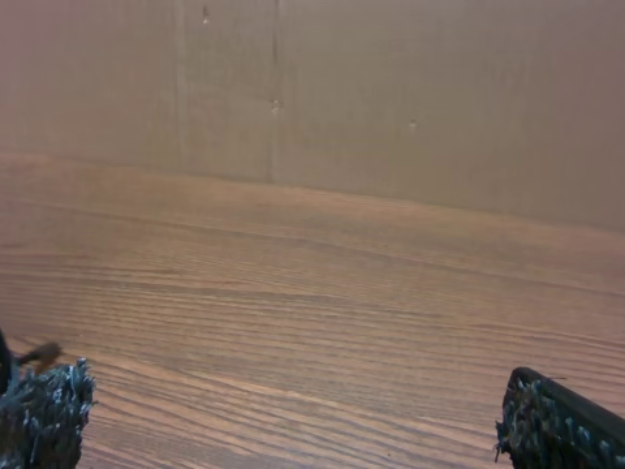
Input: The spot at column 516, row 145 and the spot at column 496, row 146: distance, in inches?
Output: 0.9 inches
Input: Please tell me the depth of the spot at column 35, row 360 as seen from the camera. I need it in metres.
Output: 0.316 metres
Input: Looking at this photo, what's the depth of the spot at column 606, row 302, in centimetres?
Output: 42.9 centimetres
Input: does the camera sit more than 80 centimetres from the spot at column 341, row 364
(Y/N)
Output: N
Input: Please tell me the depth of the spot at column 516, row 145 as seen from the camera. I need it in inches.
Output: 22.1 inches
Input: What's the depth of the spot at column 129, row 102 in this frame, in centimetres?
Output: 62.9 centimetres
